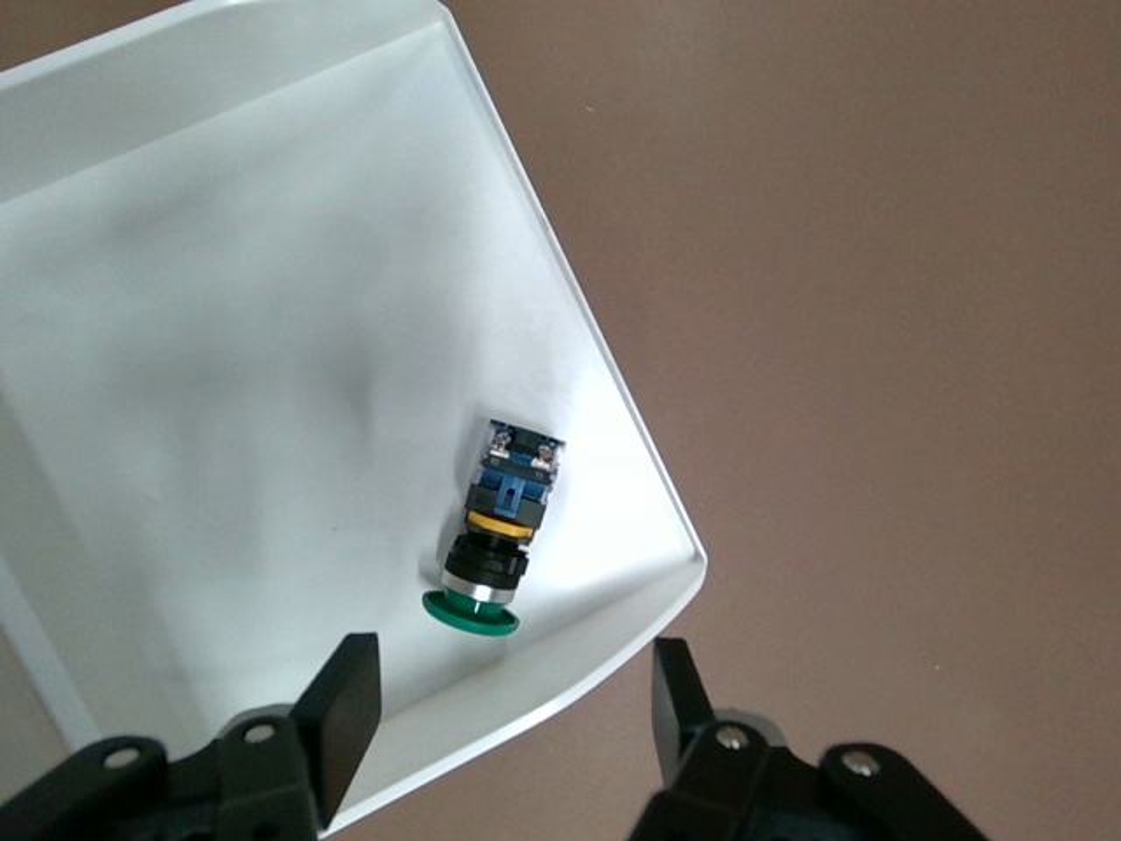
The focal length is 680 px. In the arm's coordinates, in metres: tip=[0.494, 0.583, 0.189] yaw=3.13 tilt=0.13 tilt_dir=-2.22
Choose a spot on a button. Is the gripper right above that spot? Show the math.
Button: pixel (500, 526)
Spot straight below the gripper: (514, 571)
Gap right in the picture ≈ -0.005 m
Gap up in the picture ≈ 0.018 m
Picture right, in the arm's axes = (cos(yaw), sin(yaw)) = (cos(3.13), sin(3.13)) = (-1.000, 0.012)
Picture up, in the arm's axes = (-sin(yaw), cos(yaw)) = (-0.012, -1.000)
Move = gap right * picture right + gap up * picture up = -0.005 * (-1.000, 0.012) + 0.018 * (-0.012, -1.000) = (0.005, -0.018) m
Target = tip + move = (0.494, 0.583) + (0.005, -0.018) = (0.499, 0.565) m
Length of the move = sqrt(0.005^2 + (-0.018)^2) = 0.019 m
Lined up (within 0.02 m)? 0.019 < 0.02, so yes
